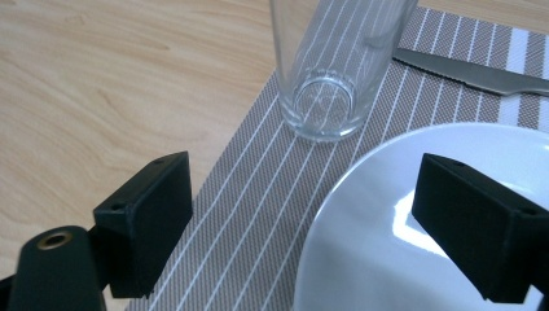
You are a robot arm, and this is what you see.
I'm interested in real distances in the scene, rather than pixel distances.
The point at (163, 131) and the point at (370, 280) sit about 155 millimeters from each other.
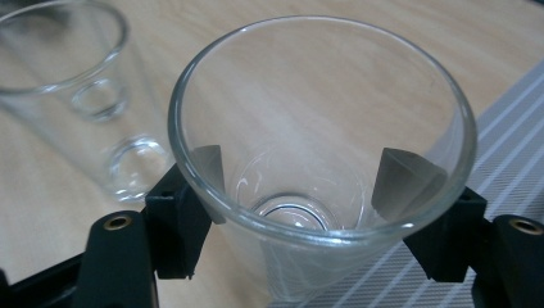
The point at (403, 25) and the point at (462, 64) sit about 81 millimeters from each other.
